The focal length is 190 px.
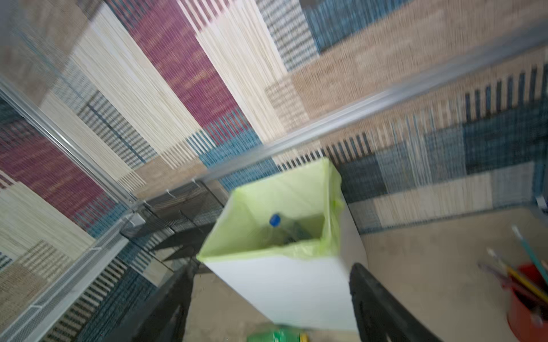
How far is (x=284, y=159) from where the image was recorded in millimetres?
548

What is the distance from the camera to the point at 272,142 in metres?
0.490

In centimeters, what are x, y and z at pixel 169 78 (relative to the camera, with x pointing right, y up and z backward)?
(-24.7, 20.7, -46.9)

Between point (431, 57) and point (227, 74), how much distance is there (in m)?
0.404

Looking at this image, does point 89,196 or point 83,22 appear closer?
point 83,22

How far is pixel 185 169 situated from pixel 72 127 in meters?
0.386

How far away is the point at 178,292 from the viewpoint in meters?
0.081

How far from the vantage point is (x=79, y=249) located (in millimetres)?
636

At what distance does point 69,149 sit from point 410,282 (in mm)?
1097

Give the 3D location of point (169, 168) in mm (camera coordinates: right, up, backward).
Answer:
(-343, 2, -653)

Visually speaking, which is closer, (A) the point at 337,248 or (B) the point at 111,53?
(A) the point at 337,248

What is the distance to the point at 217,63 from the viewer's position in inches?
16.86

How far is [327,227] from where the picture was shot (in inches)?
11.39

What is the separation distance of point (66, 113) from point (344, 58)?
2.663 ft

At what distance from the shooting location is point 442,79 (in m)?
0.346

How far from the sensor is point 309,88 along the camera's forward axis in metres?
0.425

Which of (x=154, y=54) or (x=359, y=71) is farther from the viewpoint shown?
(x=154, y=54)

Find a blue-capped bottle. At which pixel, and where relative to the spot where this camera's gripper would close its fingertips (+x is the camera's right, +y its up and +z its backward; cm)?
(274,220), offset (1.1, -8.6, -45.1)
